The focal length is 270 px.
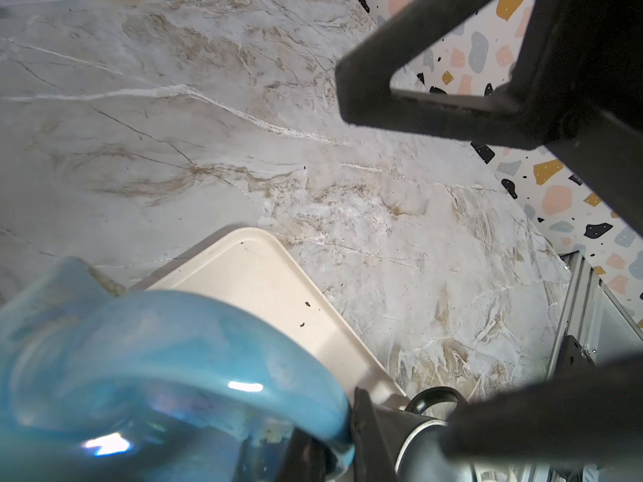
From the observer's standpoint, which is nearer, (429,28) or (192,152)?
(429,28)

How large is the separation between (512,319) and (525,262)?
12.1 centimetres

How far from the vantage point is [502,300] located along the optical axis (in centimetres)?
40.3

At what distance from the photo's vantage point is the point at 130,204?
264 millimetres

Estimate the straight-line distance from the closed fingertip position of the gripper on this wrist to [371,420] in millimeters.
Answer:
21

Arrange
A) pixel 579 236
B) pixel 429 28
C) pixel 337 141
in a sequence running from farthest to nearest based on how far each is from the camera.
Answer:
pixel 579 236
pixel 337 141
pixel 429 28

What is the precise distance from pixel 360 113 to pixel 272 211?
24.4cm

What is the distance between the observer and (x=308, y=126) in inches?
14.95

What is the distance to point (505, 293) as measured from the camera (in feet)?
1.349

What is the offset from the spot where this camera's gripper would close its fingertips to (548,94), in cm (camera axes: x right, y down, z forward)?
(6.7, -9.9, -0.8)

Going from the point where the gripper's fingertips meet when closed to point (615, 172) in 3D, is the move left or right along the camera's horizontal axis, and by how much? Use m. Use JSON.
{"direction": "right", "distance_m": 0.080}

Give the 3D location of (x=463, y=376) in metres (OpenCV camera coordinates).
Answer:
(0.184, 0.164, 0.328)

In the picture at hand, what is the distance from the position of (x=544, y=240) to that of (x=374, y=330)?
1.453ft

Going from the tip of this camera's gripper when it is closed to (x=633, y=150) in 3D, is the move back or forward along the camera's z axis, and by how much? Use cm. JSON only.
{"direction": "back", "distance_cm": 2.3}

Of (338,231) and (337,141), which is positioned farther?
(337,141)

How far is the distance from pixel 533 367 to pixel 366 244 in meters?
0.316

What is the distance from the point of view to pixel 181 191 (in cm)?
28.5

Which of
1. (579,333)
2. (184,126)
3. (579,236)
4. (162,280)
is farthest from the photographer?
(579,236)

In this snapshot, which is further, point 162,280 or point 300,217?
point 300,217

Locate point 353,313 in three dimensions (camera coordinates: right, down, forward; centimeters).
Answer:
(3.7, 7.9, 30.5)

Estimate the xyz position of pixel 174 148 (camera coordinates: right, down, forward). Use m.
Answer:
(-0.151, -0.089, 0.299)

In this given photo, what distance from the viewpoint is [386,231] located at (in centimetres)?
36.6

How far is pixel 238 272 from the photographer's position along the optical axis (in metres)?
0.273

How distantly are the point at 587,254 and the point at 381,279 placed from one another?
53.0cm

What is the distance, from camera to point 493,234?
453mm

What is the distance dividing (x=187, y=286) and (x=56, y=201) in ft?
0.401

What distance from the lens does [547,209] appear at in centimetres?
54.7
